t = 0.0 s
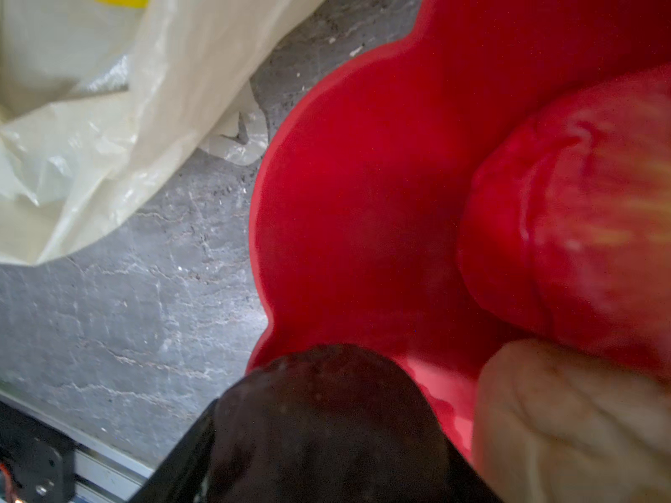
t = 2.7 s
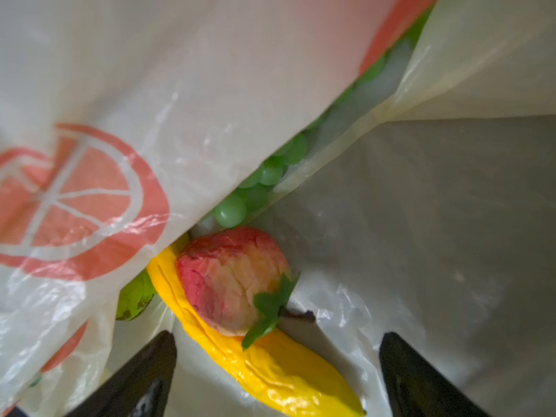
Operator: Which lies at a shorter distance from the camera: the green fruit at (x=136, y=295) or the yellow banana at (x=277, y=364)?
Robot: The yellow banana.
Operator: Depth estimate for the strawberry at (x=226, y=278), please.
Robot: Approx. 10.8 cm.
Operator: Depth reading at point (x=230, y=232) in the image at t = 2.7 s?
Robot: Approx. 12.7 cm.
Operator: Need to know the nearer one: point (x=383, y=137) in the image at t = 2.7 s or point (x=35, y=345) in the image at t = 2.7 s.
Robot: Point (x=35, y=345) in the image at t = 2.7 s.
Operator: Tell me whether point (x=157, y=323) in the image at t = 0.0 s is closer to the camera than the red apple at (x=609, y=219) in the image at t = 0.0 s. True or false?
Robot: False.
